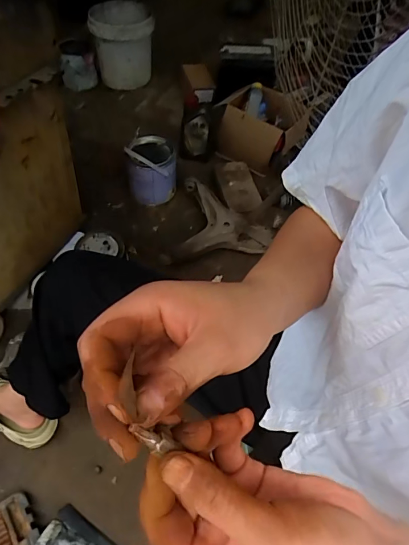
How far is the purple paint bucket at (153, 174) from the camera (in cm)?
126.2
